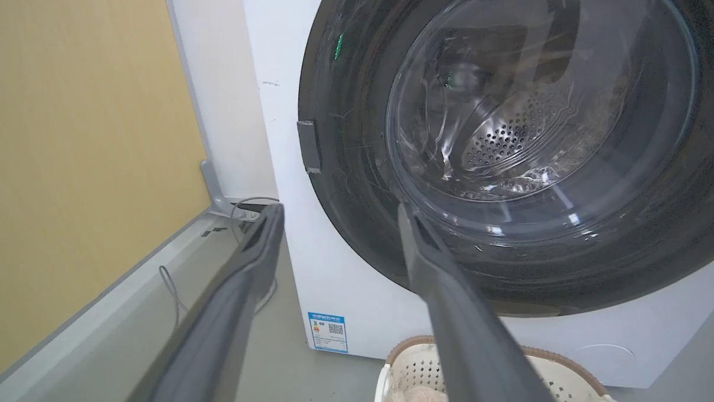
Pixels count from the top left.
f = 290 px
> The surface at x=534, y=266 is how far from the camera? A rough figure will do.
It's about 0.38 metres away.
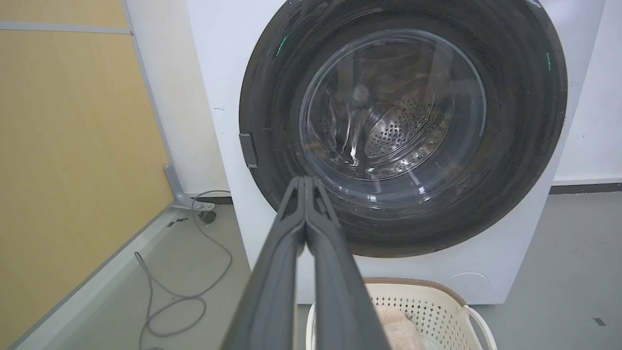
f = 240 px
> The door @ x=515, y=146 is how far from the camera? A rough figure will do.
It's about 0.37 metres away.
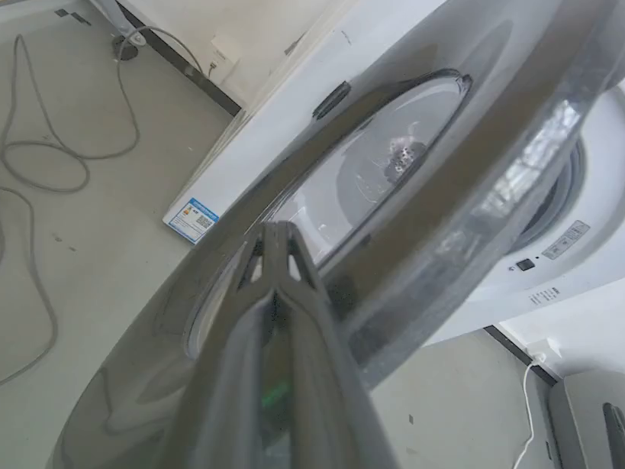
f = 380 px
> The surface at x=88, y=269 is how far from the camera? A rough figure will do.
It's about 0.63 metres away.
